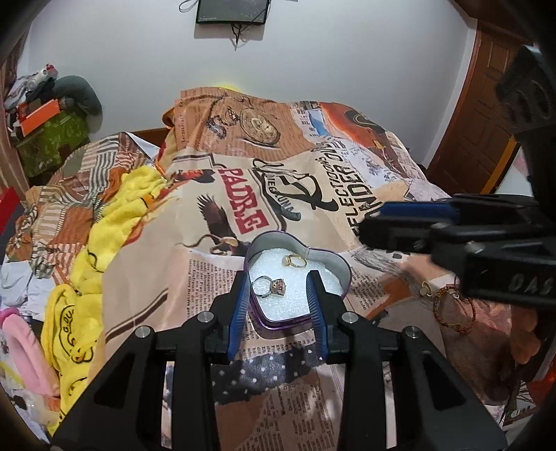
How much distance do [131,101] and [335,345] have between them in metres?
1.608

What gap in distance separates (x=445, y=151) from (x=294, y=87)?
1615 millimetres

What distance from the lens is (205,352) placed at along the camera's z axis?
0.062 metres

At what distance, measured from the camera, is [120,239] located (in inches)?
10.51

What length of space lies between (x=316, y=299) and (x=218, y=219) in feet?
0.585

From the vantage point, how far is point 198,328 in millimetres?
71

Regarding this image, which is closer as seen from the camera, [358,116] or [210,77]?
[358,116]

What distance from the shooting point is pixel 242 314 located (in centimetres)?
9.1

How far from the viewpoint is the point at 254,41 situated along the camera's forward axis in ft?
3.063

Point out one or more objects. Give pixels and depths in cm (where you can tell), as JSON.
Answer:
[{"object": "gold ring", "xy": [296, 259]}, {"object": "wooden door", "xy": [487, 103]}, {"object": "yellow blanket", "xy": [114, 215], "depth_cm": 27.9}, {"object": "printed bedspread", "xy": [313, 179], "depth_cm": 31.6}, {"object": "pink stone", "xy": [274, 287], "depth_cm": 17.9}, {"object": "purple heart-shaped tin", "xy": [342, 266], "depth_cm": 19.9}]

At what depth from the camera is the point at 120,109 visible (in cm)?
99.4

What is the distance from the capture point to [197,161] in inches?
16.68

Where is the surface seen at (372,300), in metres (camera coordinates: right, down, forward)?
(0.089, 0.073, 0.181)

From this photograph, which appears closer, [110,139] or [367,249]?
[367,249]

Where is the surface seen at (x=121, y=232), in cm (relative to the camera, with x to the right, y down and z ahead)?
(-24.9, 1.4, 27.2)

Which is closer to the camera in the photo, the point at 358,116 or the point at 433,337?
the point at 433,337

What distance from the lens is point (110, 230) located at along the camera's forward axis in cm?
26.6

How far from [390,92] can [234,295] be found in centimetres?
187.4
